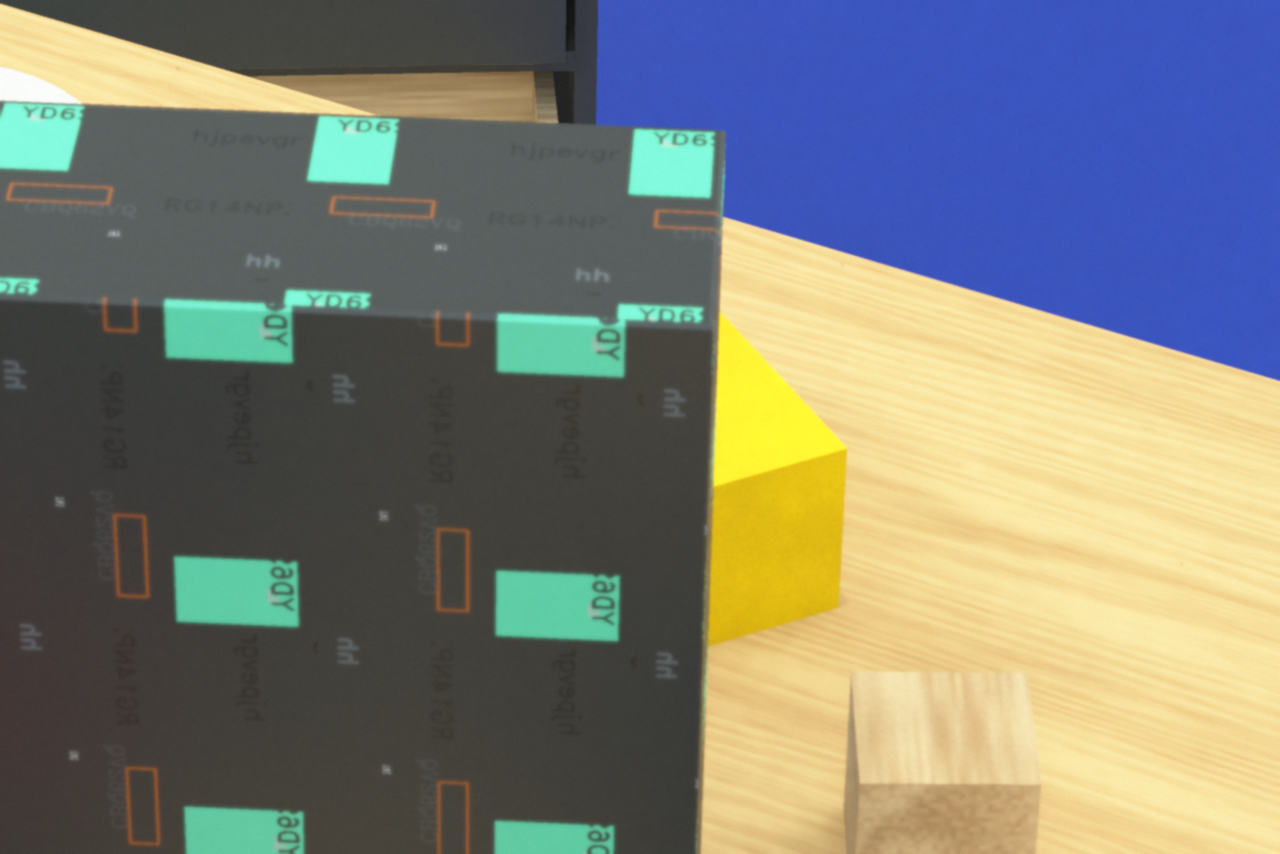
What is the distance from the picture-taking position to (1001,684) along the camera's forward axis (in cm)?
96.0

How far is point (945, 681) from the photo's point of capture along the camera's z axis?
961 millimetres

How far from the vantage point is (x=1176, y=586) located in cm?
104.2

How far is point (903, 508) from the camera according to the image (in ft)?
3.486

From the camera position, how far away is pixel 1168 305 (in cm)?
258.8

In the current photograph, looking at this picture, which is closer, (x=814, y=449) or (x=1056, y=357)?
(x=814, y=449)

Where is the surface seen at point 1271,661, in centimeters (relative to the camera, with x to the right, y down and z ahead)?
(12.6, 4.7, 102.2)

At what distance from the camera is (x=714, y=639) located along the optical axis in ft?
3.354

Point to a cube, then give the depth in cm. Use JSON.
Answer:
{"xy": [941, 764], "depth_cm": 94.0}

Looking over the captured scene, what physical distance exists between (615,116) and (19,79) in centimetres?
173.7

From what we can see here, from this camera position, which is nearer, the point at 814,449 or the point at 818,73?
the point at 814,449

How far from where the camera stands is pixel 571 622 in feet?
2.664

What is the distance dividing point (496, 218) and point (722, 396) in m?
0.229

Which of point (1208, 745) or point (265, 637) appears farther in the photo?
point (1208, 745)

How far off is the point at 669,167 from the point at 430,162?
1.50 inches

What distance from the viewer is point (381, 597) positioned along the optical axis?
81.1 cm

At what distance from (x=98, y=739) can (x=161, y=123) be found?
0.330ft

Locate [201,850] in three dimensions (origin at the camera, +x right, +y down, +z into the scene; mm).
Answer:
(-72, 70, 843)
